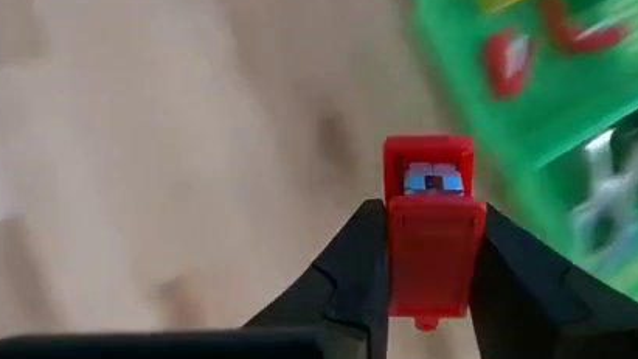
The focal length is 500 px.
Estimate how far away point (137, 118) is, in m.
0.249
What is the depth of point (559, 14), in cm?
30.7
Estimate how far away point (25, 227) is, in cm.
23.4
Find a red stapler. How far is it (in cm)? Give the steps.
Location: (429, 219)
Opposite edges: (388, 233), (483, 233)
Apparent span = 483 - 388 = 95 px
Physical span ~ 1.6 cm
Distance from the camera = focal length * physical span / apparent span = 500 * 1.6 / 95 = 8.4 cm
